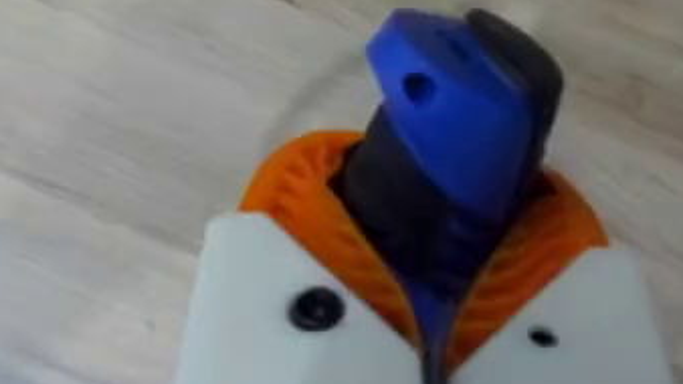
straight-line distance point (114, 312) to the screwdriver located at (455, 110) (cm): 29
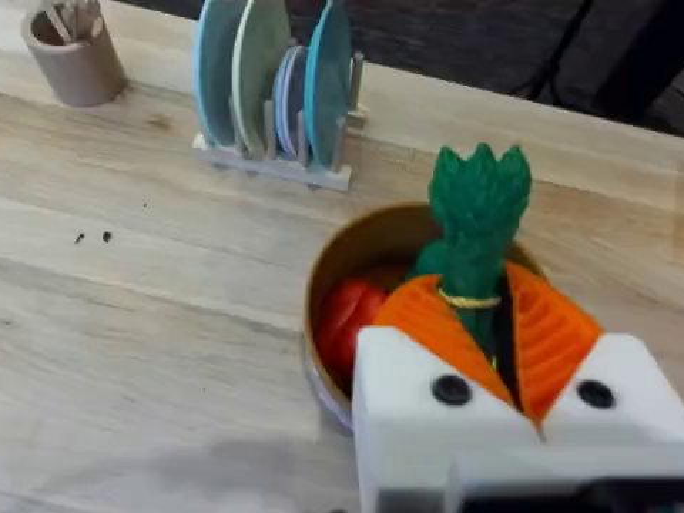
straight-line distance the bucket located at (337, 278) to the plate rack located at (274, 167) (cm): 14
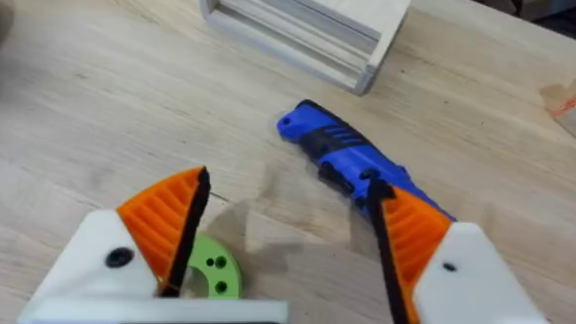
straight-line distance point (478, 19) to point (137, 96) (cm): 37
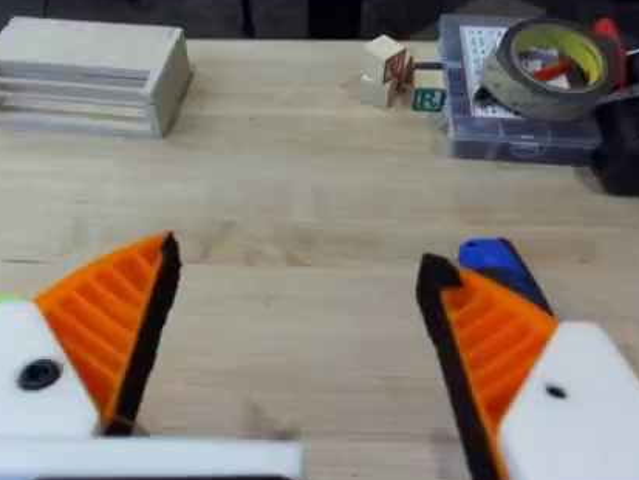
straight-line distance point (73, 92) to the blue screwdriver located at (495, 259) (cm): 41
